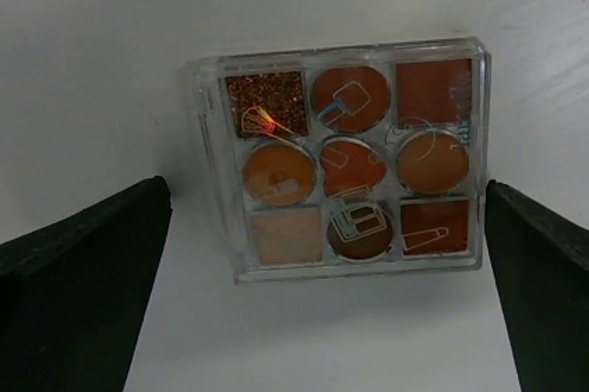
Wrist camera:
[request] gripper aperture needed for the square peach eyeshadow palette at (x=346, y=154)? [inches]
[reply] 3.0 inches
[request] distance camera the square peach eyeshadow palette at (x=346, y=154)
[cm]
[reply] 14.5 centimetres
